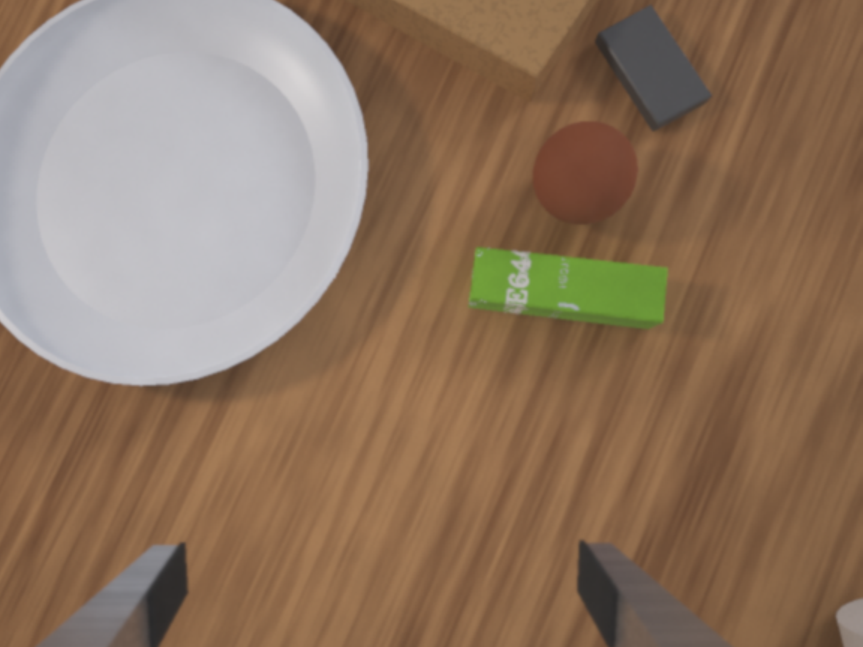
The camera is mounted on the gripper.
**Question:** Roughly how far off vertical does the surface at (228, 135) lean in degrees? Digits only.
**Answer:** 90

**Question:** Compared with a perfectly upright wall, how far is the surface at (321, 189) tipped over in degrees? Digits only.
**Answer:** 69

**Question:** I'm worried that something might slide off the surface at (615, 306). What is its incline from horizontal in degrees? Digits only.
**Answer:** 1

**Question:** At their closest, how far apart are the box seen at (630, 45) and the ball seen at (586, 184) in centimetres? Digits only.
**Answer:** 2.6

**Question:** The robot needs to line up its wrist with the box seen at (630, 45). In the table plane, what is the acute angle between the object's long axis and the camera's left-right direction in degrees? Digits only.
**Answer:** 62

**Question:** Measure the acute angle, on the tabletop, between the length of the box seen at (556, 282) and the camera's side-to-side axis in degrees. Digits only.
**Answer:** 7

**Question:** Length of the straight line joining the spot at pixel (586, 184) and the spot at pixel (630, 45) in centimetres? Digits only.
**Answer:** 8.8

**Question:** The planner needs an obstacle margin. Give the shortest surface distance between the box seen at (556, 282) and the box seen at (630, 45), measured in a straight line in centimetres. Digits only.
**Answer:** 6.8

